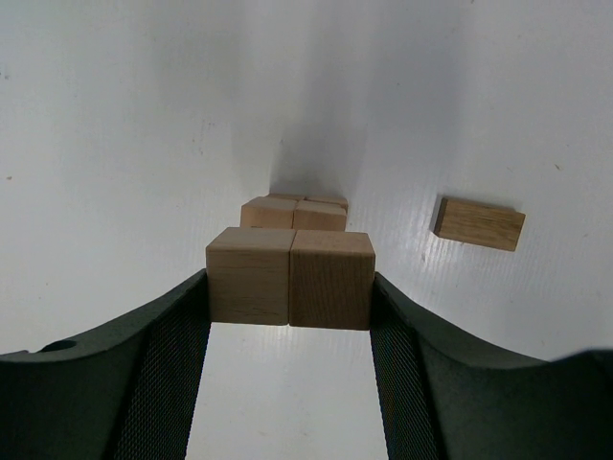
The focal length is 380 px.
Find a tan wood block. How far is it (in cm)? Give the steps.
Position in the image: (330, 263)
Opposite edges: (290, 278), (372, 281)
Apparent size = sqrt((372 - 290)^2 + (281 - 278)^2) = 82 px
Real size ≈ 2.9 cm
Distance from the camera = focal length * real size / apparent size = 380 * 2.9 / 82 = 13.4 cm
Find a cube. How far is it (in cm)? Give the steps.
Position in the image: (311, 216)
Opposite edges: (294, 215), (346, 217)
Apparent size = sqrt((346 - 294)^2 + (217 - 215)^2) = 52 px
Real size ≈ 3.1 cm
Distance from the camera = focal length * real size / apparent size = 380 * 3.1 / 52 = 22.7 cm
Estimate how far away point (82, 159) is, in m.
0.307
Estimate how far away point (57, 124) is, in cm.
30.2
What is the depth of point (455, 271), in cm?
30.1
